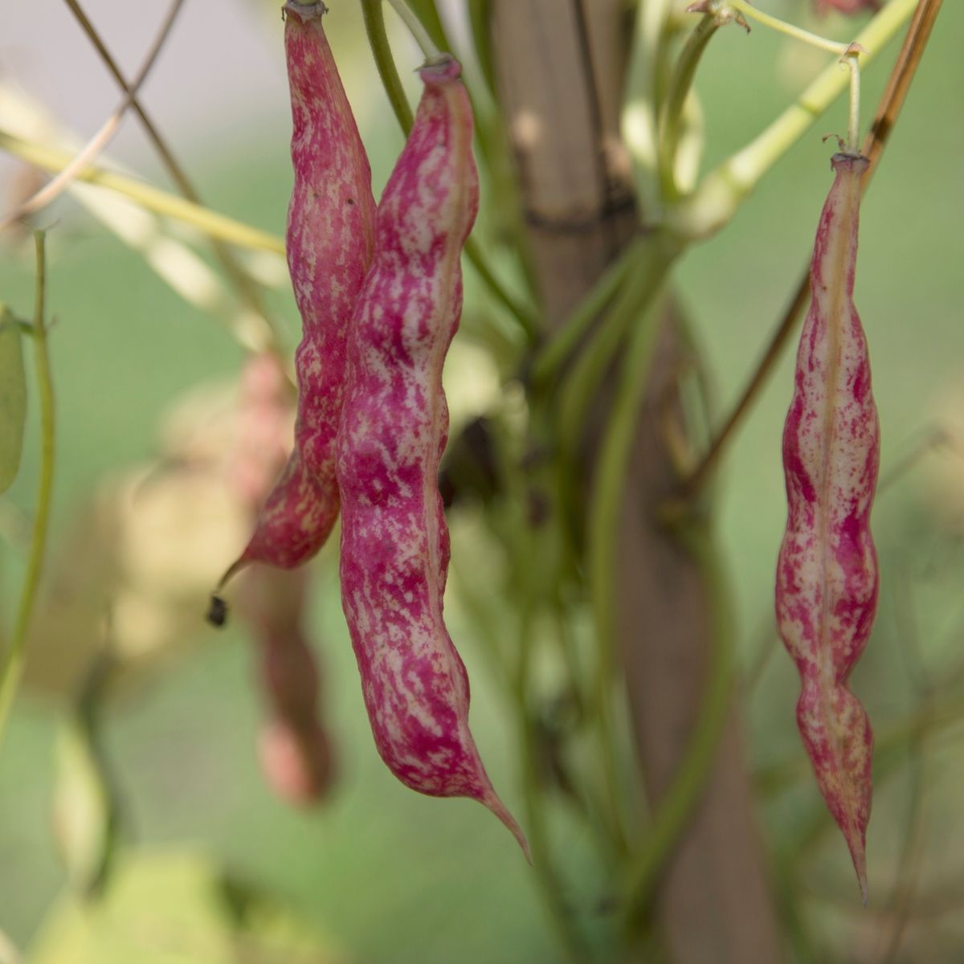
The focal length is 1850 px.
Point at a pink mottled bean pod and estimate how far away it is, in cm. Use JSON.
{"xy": [413, 456], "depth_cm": 30.9}
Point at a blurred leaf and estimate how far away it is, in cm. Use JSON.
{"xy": [82, 806], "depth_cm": 48.7}
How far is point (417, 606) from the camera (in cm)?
30.8
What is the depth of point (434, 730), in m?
0.31
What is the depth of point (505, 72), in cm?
39.6
